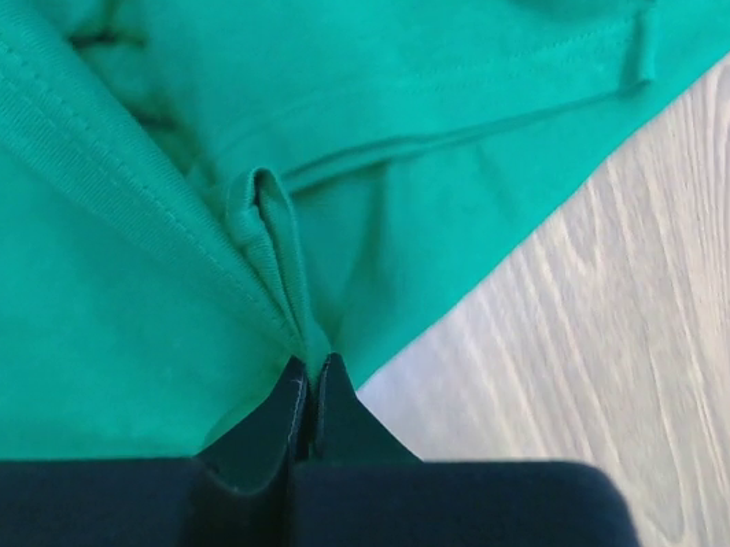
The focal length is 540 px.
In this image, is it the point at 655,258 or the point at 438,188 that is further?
the point at 655,258

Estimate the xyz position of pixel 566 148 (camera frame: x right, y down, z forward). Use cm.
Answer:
(7.7, -4.8, 21.0)

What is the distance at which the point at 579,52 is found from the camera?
0.20 meters

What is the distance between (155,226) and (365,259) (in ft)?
0.25

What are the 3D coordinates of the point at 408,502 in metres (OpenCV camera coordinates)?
(0.003, 0.014, 0.032)

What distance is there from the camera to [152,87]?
0.18 m

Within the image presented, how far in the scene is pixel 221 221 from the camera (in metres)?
0.17

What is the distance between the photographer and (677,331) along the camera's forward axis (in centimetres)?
23.7

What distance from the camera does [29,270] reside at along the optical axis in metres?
0.17

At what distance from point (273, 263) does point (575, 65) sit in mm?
133

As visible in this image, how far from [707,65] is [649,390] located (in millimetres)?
134

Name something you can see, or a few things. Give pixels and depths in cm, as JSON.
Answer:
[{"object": "table", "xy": [666, 307], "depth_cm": 23.4}]

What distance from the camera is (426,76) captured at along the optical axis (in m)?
0.19

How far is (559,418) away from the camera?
235 mm

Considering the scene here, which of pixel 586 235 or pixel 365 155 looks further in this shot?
pixel 586 235

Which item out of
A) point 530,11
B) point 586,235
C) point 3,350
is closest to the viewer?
point 3,350

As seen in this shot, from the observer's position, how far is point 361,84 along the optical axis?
0.19 metres

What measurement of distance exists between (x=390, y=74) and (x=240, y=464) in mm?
153
